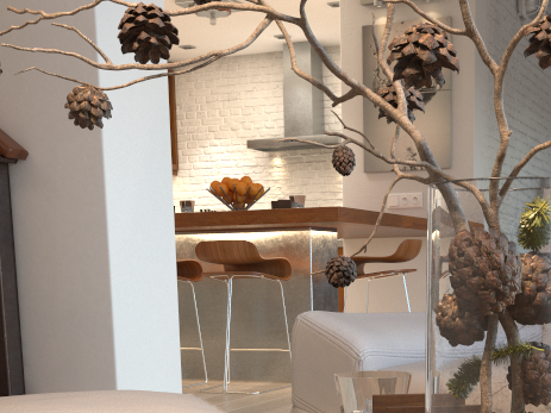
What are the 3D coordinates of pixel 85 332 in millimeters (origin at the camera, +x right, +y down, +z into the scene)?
(-687, 450, 3799)

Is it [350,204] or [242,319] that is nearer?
[242,319]

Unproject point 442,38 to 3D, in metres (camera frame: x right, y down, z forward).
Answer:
(0.12, -0.11, 0.77)

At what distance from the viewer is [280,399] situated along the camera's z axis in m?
4.97

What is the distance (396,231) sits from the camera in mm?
6580

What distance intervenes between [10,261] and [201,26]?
6.54 m

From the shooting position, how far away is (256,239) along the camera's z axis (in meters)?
5.86

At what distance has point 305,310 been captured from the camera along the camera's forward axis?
225 inches

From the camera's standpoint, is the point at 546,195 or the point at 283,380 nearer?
the point at 546,195

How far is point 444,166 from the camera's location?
756 cm

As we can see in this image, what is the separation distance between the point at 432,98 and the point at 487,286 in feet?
22.9

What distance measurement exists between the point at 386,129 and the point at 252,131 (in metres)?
3.72

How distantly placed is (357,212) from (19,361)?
7.02 feet

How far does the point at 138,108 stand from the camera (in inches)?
158

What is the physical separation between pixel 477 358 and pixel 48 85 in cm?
331

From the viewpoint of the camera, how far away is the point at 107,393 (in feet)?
5.21

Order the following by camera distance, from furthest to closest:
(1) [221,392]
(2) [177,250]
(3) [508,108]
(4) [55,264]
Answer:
(3) [508,108] → (2) [177,250] → (1) [221,392] → (4) [55,264]

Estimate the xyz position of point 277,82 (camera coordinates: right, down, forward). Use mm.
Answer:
(37, -1212, 11240)

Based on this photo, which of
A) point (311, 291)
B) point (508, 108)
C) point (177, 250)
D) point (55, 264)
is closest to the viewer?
point (55, 264)

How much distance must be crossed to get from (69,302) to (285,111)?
282 inches

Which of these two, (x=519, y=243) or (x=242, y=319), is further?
(x=242, y=319)

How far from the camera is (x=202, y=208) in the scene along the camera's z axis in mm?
11568

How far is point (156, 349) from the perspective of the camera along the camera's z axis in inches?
157
